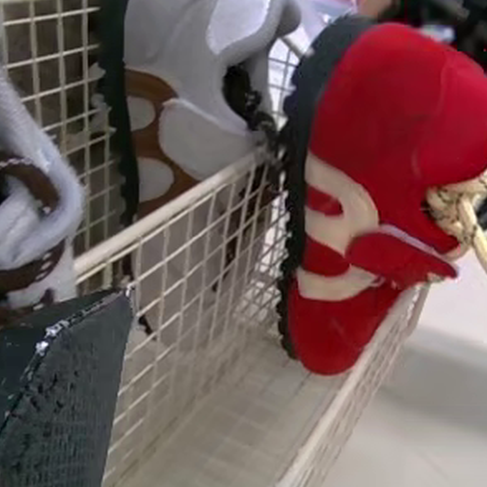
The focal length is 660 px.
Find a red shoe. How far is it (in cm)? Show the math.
Pixel: (395, 118)
Edge pixels: (286, 167), (456, 241)
Apparent span = √((456 − 286)² + (241 − 167)²) = 185 px
True span ≈ 6.1 cm
Depth = focal length × true span ÷ apparent span = 660 × 6.1 ÷ 185 = 21.8 cm
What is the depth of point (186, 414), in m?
0.32
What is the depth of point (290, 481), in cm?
15.9
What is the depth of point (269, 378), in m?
0.35
